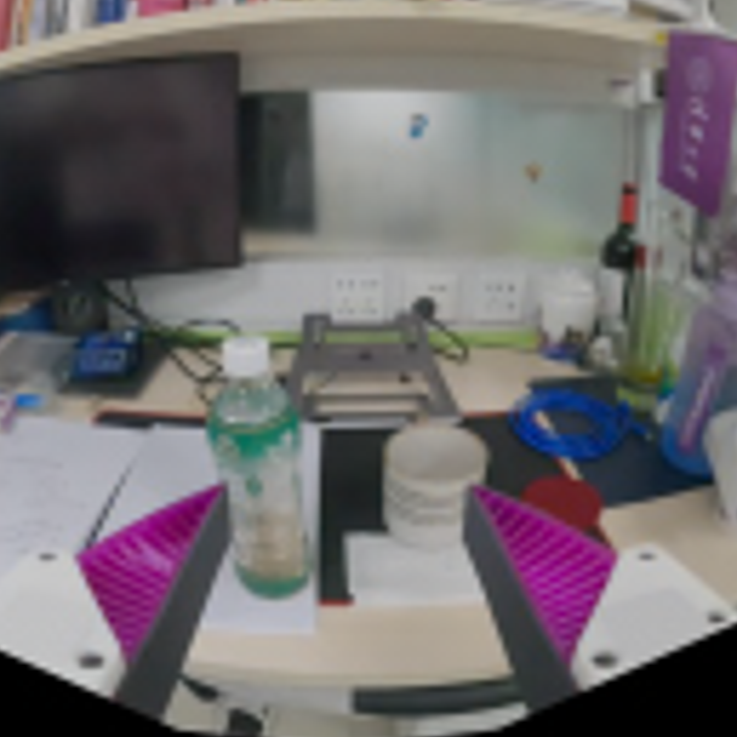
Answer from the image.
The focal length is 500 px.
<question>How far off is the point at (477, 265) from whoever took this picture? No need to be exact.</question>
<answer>Close to 76 cm.</answer>
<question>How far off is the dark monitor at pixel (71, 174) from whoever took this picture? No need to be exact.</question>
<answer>Close to 58 cm.</answer>
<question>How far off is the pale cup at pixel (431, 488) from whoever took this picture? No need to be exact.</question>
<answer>Close to 39 cm.</answer>
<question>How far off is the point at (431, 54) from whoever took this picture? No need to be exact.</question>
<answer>Close to 63 cm.</answer>
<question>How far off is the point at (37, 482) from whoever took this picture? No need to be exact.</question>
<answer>Close to 46 cm.</answer>
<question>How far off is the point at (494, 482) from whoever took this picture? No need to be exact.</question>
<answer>Close to 51 cm.</answer>
